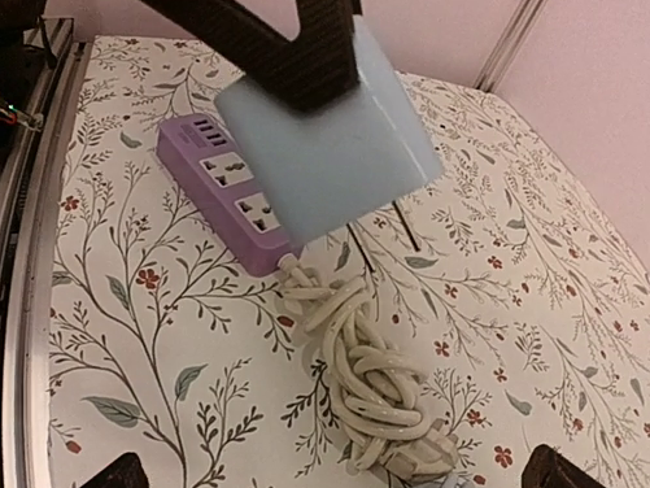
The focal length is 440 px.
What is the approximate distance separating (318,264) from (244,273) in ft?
0.193

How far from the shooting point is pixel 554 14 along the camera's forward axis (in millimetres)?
645

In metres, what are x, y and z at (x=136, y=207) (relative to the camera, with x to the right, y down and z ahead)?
(-0.143, -0.028, 0.315)

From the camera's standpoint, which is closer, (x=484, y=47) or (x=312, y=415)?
(x=312, y=415)

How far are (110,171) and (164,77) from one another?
17.4 cm

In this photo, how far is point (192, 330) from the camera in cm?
26.4

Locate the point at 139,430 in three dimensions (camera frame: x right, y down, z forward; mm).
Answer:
(-101, 100, 211)

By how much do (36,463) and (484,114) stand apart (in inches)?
28.54

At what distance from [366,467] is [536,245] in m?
0.341

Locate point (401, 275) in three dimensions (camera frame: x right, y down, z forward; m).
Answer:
(0.062, 0.026, 0.357)

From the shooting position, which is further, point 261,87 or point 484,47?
point 484,47

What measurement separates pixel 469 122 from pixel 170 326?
1.746 ft

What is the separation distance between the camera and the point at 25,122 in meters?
0.307

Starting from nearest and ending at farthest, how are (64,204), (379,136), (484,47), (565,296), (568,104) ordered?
(379,136) < (64,204) < (565,296) < (568,104) < (484,47)

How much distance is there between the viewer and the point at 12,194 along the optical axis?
283 millimetres

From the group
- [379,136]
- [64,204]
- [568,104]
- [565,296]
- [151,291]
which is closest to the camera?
[379,136]

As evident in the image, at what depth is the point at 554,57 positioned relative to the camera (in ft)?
2.170

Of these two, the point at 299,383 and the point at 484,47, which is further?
the point at 484,47

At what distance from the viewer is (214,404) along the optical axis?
23.6 cm

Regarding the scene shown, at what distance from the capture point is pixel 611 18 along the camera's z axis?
0.542m

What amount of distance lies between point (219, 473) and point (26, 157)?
0.972 feet

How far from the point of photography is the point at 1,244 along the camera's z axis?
0.256 metres

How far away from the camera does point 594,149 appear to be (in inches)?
24.00
